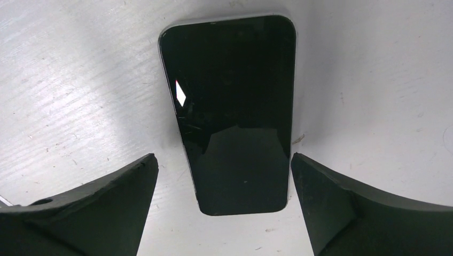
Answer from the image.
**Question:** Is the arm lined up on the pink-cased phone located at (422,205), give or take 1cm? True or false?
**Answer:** This image doesn't seem to have a pink-cased phone in it.

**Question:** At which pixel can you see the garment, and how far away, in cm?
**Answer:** The camera can't see the garment from here.

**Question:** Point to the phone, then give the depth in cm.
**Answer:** (235,112), 14.2cm

